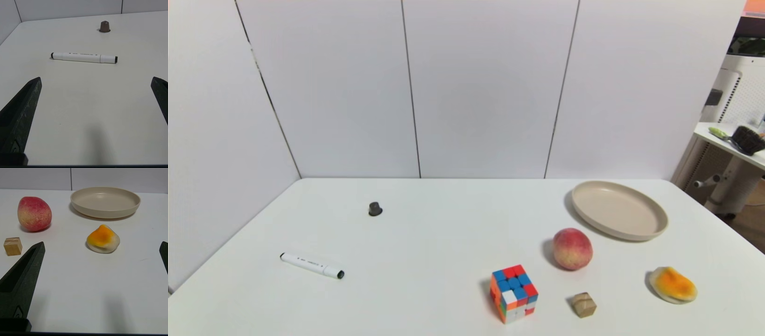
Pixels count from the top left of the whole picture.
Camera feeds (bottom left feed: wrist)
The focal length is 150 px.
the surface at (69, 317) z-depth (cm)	20
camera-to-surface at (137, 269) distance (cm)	27
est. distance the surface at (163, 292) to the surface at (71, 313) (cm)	14
